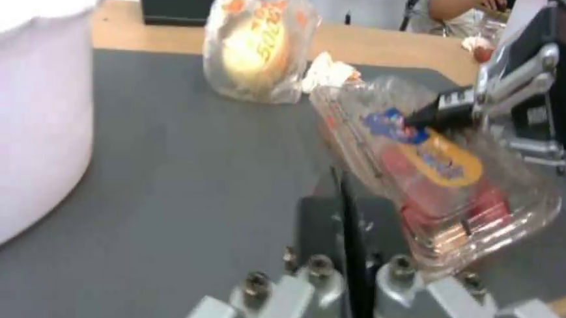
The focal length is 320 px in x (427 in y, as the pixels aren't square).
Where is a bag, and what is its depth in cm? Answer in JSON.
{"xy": [257, 36], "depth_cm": 32.5}
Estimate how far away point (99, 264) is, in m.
0.17
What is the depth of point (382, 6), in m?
3.17
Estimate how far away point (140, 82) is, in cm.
34.2
